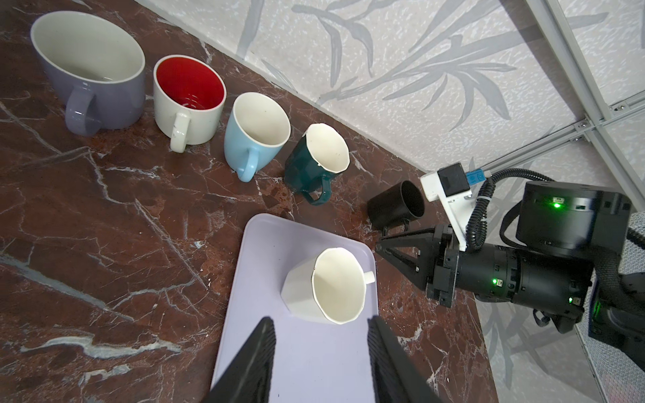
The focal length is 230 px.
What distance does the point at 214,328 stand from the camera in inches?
11.26

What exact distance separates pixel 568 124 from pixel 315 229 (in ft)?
2.502

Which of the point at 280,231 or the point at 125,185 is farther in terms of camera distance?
the point at 280,231

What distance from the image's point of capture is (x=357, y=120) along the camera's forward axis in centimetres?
63.6

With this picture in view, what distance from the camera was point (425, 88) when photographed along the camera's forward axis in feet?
1.811

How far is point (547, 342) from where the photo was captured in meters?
0.564

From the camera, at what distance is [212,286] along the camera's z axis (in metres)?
0.301

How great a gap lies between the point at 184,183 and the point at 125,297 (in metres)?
0.146

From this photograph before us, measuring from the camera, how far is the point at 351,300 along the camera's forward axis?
0.299 meters

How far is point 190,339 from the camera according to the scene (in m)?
0.269

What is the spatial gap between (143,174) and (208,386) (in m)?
0.260

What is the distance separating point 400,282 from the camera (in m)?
0.505

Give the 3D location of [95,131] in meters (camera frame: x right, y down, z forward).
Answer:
(-0.265, -0.076, 0.264)

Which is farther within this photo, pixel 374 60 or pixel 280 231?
pixel 374 60

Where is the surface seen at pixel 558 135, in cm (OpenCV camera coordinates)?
(66.5, -17.1, 63.4)

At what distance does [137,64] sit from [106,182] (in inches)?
5.50

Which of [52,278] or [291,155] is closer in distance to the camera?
[52,278]
